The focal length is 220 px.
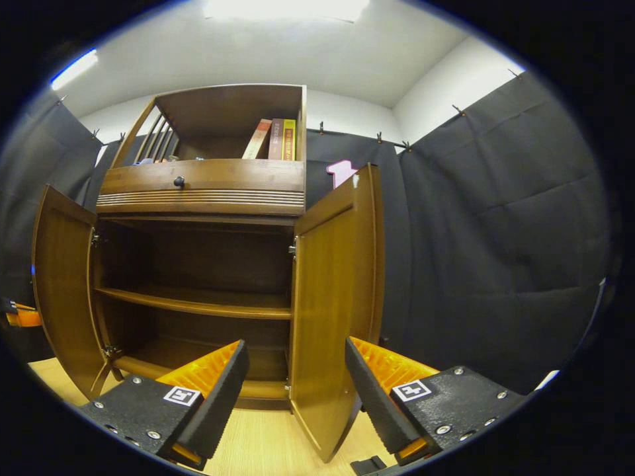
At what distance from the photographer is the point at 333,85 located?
5.420ft

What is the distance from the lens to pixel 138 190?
357 mm

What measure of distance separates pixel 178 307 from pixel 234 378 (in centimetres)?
36.2

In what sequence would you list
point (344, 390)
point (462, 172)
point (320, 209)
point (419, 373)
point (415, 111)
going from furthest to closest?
1. point (415, 111)
2. point (462, 172)
3. point (320, 209)
4. point (344, 390)
5. point (419, 373)

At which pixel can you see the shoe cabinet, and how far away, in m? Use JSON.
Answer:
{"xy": [204, 188], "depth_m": 0.395}

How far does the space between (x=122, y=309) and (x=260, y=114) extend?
941mm

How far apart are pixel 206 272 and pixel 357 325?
2.175 ft

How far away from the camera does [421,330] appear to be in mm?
746

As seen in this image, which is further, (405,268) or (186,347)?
(405,268)

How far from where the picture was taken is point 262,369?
516mm

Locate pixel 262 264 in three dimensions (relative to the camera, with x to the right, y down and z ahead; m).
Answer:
(-0.196, 0.106, 0.736)

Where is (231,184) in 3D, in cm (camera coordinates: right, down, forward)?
(-17.8, -13.1, 41.1)

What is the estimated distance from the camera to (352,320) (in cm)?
17.0

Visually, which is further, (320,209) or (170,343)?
(170,343)

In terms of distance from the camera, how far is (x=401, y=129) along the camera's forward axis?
1.750 metres

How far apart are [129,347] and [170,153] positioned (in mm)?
967

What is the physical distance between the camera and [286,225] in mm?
435

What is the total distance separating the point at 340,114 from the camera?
5.430ft
